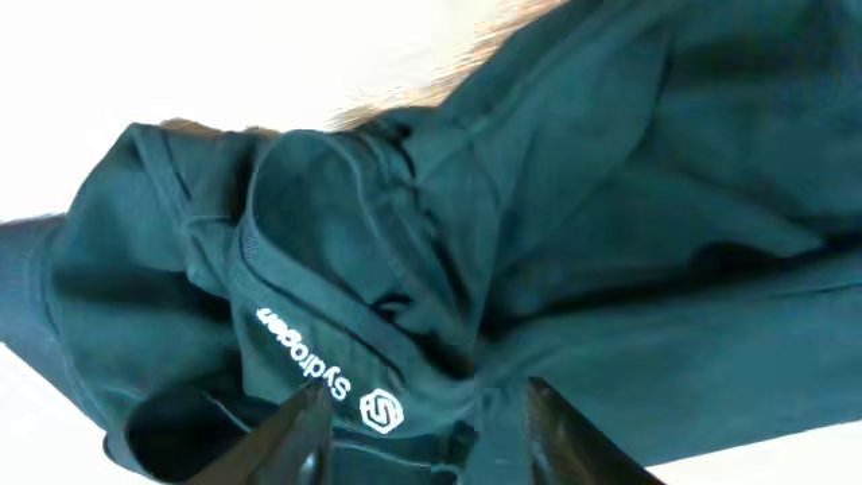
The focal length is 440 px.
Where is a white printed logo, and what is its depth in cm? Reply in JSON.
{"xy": [381, 408], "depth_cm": 17.4}
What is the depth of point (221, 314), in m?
0.190
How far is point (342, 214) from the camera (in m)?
0.172
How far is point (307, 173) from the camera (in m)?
0.166
